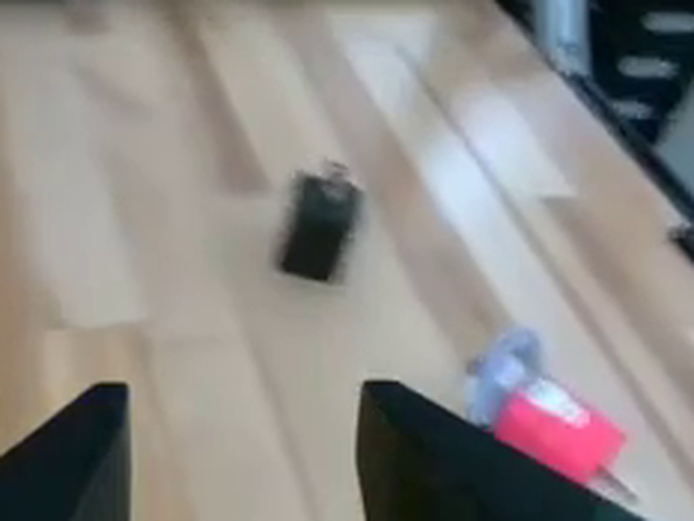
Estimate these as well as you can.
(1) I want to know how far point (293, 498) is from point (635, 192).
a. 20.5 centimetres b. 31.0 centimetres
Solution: b
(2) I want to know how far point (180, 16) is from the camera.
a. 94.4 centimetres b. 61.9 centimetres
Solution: b
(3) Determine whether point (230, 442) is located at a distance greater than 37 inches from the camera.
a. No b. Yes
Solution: a
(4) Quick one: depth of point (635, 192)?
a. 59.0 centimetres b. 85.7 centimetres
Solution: a
